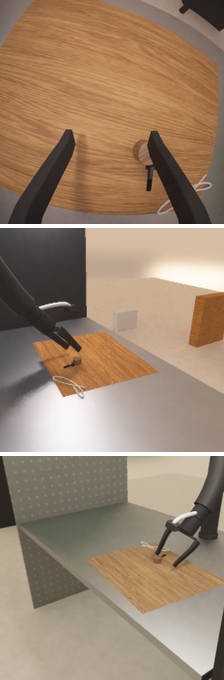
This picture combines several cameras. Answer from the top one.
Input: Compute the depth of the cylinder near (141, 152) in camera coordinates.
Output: The cylinder near (141, 152) sits about 0.157 meters away.
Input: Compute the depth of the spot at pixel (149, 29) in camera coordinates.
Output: The spot at pixel (149, 29) sits about 0.205 meters away.
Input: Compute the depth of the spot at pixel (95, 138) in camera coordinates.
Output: The spot at pixel (95, 138) sits about 0.165 meters away.
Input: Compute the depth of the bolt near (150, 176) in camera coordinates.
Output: The bolt near (150, 176) sits about 0.167 meters away.
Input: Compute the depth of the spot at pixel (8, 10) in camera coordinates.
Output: The spot at pixel (8, 10) sits about 0.143 meters away.
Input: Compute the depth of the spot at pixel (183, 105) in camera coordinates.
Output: The spot at pixel (183, 105) sits about 0.205 meters away.
